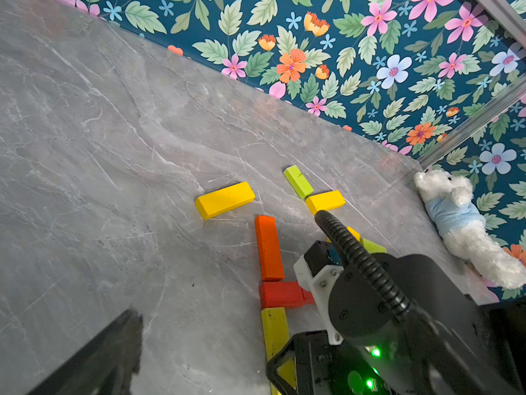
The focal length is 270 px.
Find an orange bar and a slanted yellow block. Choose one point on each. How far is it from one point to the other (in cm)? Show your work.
Orange bar: pixel (271, 263), depth ≈ 37.2 cm
Slanted yellow block: pixel (329, 200), depth ≈ 52.1 cm
Difference in the image plane ≈ 12.8 cm
Depth difference = 52.1 − 37.2 = 14.9 cm
Total distance = √(difference in the image plane² + depth difference²) = √(12.8² + 14.9²) = 19.6 cm
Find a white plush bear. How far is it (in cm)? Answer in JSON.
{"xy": [445, 190], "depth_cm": 69.8}
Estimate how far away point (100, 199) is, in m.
0.319
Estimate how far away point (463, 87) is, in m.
0.754
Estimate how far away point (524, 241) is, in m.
0.703
